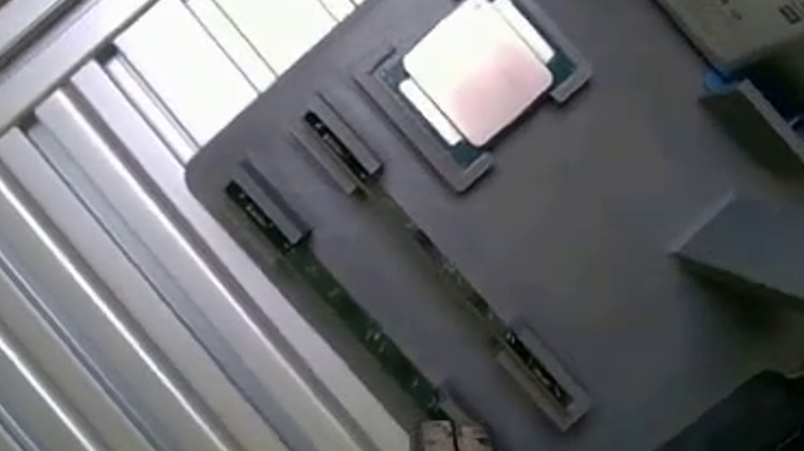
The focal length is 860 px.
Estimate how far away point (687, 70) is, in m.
0.310
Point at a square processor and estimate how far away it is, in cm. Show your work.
Position in the image: (482, 68)
Edge pixels: (436, 108), (528, 24)
Size in pixels = √((528 - 436)² + (108 - 24)²) = 125 px
Actual size ≈ 4.4 cm
Depth = focal length · actual size / size in pixels = 860 · 4.4 / 125 = 30.3 cm
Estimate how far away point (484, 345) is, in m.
0.316
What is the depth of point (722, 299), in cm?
31.3
